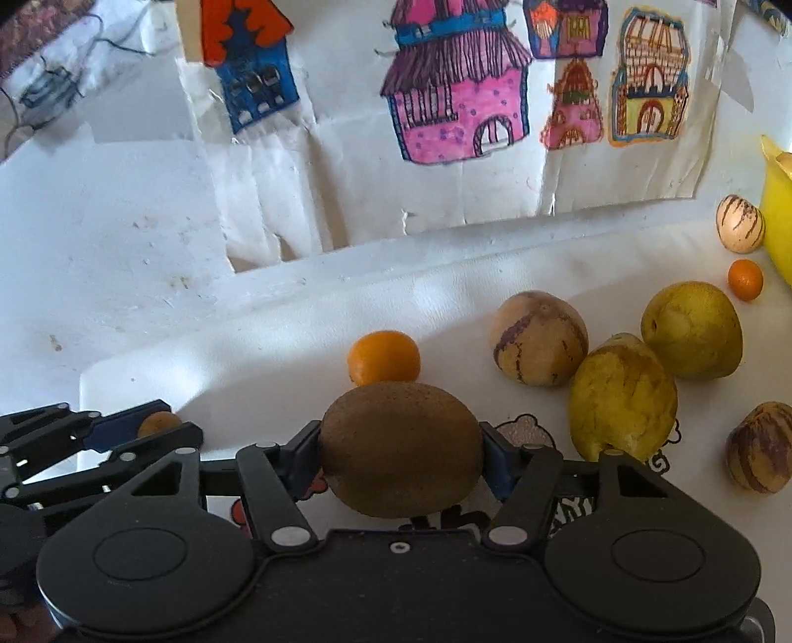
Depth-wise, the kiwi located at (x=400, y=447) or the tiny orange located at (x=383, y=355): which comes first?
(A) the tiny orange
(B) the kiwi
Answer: B
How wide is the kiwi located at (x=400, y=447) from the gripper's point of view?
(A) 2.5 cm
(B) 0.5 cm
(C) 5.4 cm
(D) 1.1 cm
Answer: C
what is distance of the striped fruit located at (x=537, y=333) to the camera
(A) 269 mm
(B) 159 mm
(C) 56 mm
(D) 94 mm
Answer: B
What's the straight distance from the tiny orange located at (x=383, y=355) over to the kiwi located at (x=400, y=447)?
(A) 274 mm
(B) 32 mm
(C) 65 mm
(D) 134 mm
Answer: C
